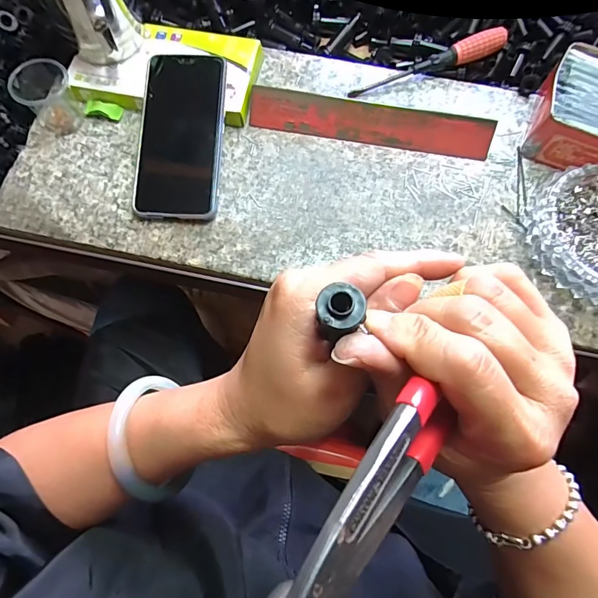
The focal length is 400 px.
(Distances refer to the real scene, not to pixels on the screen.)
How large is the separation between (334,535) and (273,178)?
33.1cm

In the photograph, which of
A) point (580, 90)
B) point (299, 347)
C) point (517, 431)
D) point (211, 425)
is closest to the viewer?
point (517, 431)

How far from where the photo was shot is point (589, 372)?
2.932 feet

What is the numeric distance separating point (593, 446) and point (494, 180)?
0.831 meters

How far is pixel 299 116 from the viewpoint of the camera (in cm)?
38.9

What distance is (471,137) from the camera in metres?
0.383

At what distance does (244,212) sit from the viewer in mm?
370

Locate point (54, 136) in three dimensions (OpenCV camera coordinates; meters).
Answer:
(-0.238, -0.158, 0.392)

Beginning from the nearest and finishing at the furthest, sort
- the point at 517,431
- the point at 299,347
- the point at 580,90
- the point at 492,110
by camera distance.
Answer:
the point at 517,431 → the point at 299,347 → the point at 580,90 → the point at 492,110

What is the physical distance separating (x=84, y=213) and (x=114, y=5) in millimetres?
191

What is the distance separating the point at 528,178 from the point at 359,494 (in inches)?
14.99

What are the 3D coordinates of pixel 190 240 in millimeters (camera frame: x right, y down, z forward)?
(-97, -52, 361)

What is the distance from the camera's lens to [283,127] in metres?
0.394

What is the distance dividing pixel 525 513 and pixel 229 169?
34.3cm

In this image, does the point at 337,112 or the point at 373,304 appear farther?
the point at 337,112

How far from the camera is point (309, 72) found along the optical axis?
42.3 centimetres

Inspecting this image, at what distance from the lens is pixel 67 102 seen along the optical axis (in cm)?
38.6

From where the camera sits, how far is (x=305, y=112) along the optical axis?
386mm

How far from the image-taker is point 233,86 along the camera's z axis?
38.5 cm

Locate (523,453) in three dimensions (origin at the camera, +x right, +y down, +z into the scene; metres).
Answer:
(0.074, 0.051, 0.134)

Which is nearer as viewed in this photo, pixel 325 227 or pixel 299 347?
pixel 299 347

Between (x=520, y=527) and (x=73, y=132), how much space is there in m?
0.472
